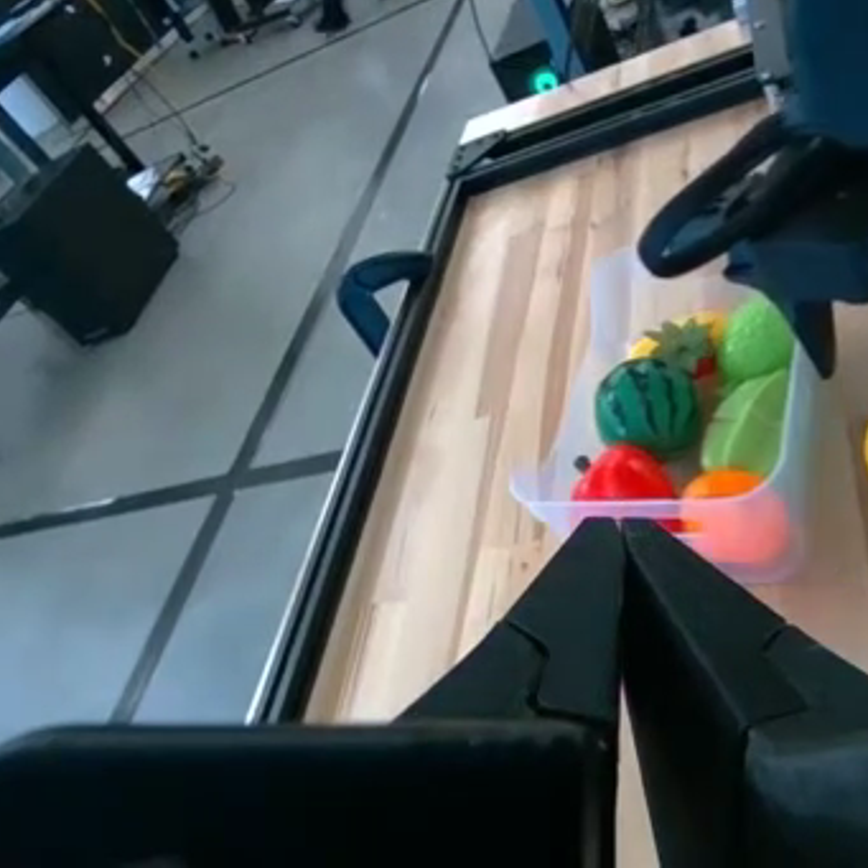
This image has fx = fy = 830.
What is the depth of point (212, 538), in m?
1.872
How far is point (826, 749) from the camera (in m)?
0.048
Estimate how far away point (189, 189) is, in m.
3.548
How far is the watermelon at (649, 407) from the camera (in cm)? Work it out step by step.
Actual span ≈ 5.7 cm
Endpoints: (596, 407), (698, 407)
Apparent span = 698 - 596 = 102 px
Distance from the camera = focal length × actual span / apparent span = 830 × 5.7 / 102 = 46.4 cm
